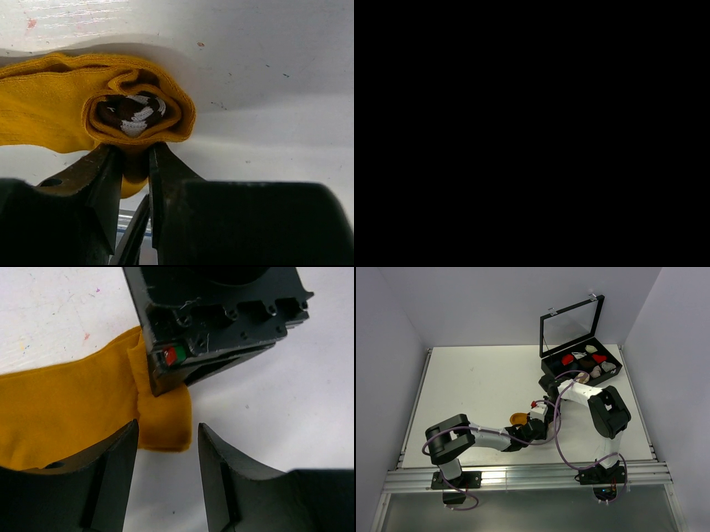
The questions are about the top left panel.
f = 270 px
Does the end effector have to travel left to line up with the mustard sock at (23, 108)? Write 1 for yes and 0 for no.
1

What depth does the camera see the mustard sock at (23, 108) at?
approximately 15.4 centimetres

